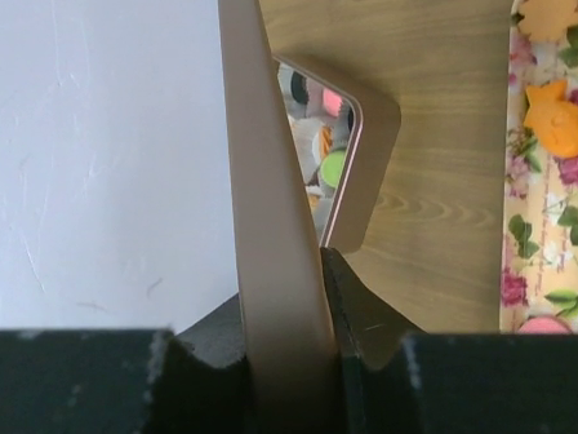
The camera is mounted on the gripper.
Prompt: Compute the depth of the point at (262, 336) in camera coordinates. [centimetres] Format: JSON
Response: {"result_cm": 7.5}

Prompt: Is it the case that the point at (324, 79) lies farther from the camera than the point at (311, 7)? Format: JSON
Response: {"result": false}

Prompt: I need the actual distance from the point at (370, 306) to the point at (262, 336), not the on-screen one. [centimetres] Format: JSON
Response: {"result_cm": 2.4}

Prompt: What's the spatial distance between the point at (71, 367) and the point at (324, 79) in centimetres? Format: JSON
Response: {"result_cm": 49.0}

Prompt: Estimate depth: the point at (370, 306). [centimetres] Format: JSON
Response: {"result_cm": 9.0}

